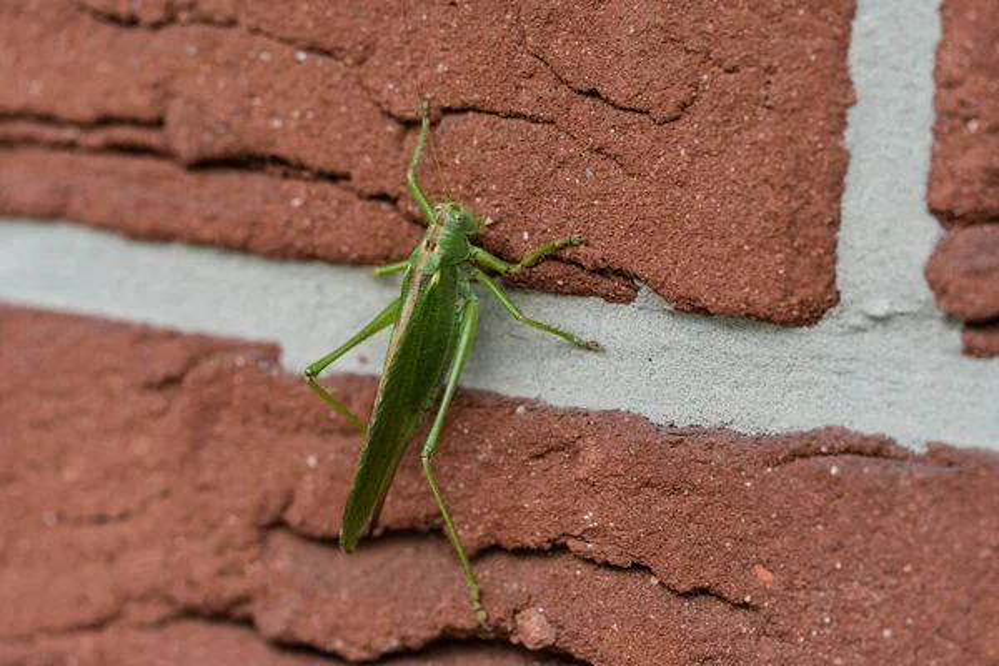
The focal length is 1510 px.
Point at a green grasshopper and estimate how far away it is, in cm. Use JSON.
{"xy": [425, 352], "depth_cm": 20.3}
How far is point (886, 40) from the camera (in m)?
0.17
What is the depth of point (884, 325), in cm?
17.3
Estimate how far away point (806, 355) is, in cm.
17.8
